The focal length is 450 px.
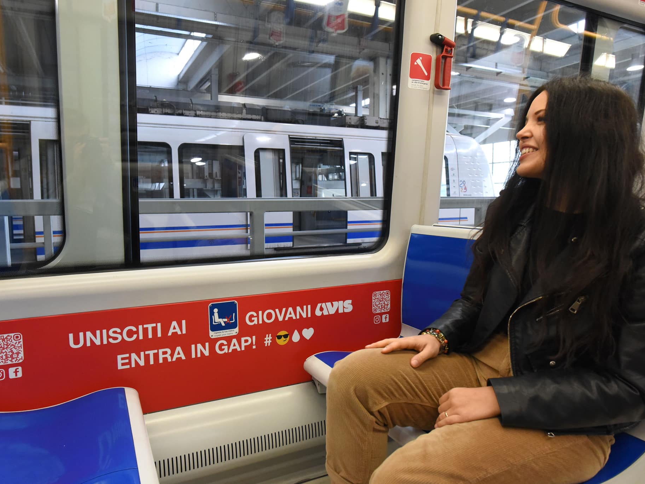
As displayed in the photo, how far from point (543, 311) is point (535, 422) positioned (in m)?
0.26

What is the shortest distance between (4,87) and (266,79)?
38.8 inches

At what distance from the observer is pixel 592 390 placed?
3.16ft

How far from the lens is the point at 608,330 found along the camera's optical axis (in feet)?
3.24

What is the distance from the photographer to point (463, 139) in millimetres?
6726

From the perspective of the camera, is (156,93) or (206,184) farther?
(206,184)

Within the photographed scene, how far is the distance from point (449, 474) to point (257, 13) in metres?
1.77

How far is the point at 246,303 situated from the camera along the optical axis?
176 centimetres

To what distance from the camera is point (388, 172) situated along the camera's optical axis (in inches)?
82.3

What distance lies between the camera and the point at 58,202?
152 cm

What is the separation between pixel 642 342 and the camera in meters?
0.95

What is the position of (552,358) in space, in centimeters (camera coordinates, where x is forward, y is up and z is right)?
(106, -27, 54)

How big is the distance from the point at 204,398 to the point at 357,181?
153 cm

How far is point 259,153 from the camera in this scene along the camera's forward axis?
278 cm

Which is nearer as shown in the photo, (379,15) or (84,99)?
(84,99)

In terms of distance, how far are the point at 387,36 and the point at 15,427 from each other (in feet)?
6.71

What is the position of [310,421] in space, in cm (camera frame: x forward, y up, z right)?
(188, -75, -5)

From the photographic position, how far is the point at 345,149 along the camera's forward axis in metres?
3.63

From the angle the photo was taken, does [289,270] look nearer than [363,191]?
Yes

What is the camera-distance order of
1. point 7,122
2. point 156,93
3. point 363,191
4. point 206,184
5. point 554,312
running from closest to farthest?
point 554,312, point 7,122, point 156,93, point 363,191, point 206,184

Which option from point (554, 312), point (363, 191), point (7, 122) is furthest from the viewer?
point (363, 191)

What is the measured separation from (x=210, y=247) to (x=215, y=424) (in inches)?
26.6

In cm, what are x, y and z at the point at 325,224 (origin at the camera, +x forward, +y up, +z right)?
(264, 10, 2)
